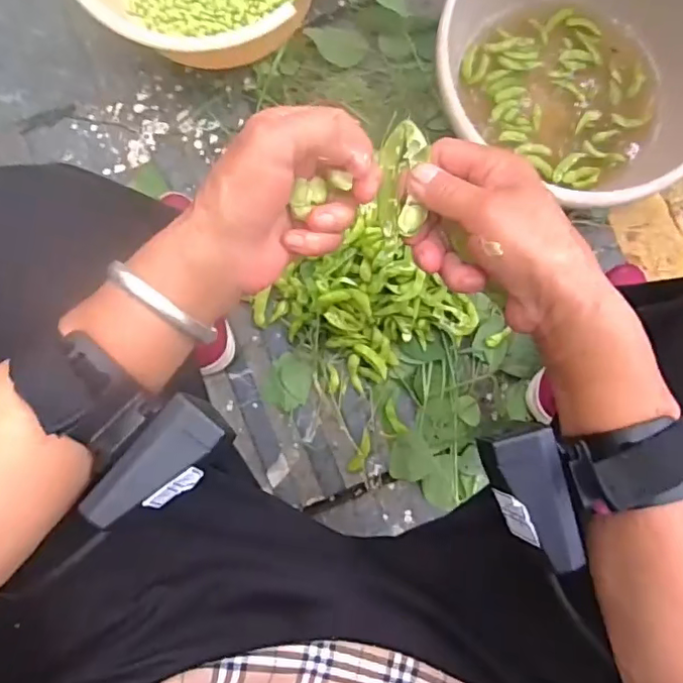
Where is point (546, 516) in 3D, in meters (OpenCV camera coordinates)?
(0.097, 0.081, 0.266)

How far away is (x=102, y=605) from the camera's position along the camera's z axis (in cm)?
29.8

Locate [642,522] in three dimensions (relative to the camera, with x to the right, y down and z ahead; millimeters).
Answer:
(135, 81, 253)

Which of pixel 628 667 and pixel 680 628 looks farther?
pixel 628 667

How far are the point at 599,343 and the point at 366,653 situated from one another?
0.673ft

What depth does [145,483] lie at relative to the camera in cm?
26.3

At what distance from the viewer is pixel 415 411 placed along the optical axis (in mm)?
740

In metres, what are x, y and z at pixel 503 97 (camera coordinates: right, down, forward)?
(0.214, -0.320, 0.731)

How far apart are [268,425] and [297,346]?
0.11 meters

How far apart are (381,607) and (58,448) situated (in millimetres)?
206

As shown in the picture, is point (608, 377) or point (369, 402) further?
point (369, 402)

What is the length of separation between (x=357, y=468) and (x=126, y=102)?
1.911 feet

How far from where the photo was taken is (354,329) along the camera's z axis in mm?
714

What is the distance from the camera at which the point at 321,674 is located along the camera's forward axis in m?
0.31

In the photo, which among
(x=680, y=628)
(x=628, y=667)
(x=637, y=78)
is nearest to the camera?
(x=680, y=628)

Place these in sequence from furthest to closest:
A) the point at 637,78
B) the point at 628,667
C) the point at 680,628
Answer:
1. the point at 637,78
2. the point at 628,667
3. the point at 680,628

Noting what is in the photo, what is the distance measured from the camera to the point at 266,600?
33.9cm

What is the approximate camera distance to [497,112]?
2.399 feet

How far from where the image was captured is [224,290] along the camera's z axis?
0.918 feet

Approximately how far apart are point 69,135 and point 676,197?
0.83m

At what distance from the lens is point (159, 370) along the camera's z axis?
0.28 m

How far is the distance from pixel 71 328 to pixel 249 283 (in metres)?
0.08

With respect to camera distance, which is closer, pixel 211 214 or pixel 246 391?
pixel 211 214
